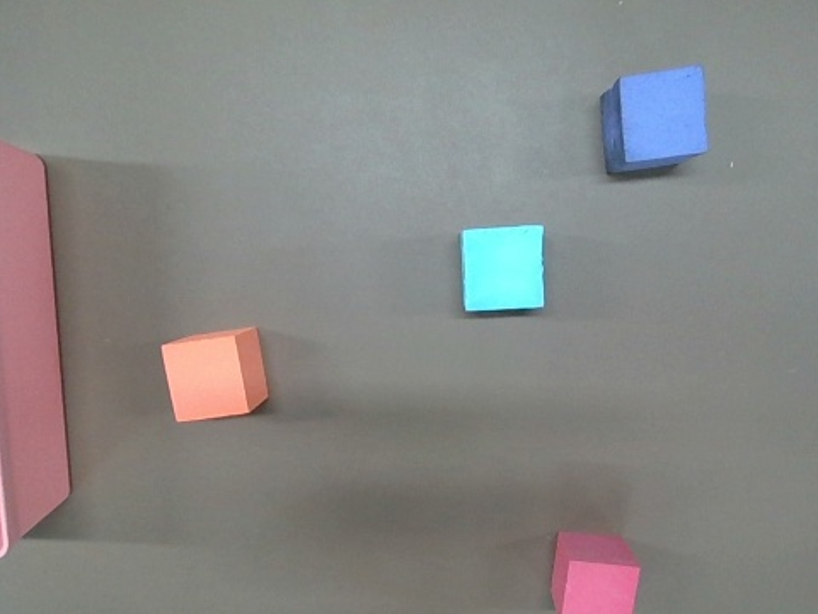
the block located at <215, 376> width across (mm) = 76
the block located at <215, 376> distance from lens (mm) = 512
